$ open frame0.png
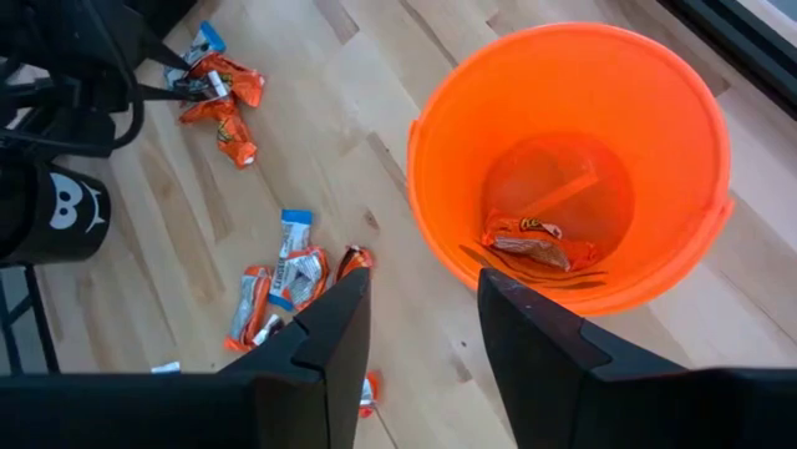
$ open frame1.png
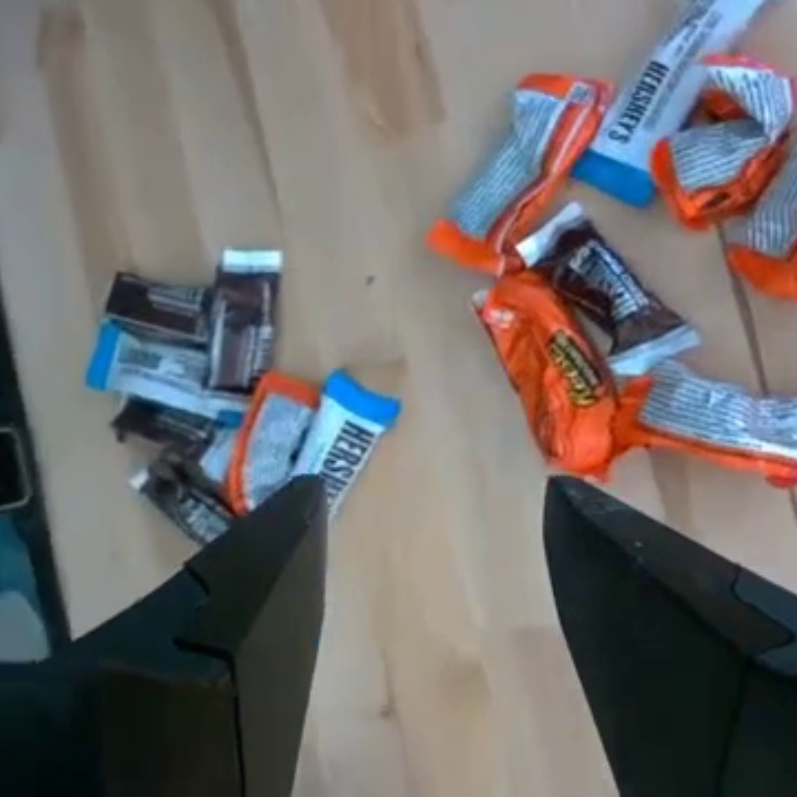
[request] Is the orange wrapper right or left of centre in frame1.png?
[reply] Right
